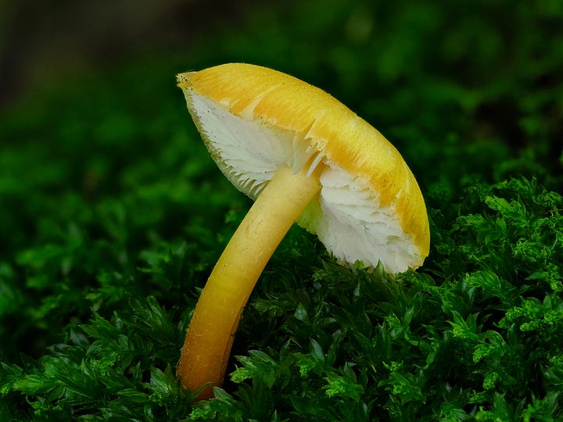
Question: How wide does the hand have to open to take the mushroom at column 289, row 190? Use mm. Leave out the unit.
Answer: 42

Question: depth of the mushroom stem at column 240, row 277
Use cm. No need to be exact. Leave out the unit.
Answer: 11

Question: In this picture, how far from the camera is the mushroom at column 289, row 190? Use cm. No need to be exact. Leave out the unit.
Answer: 11

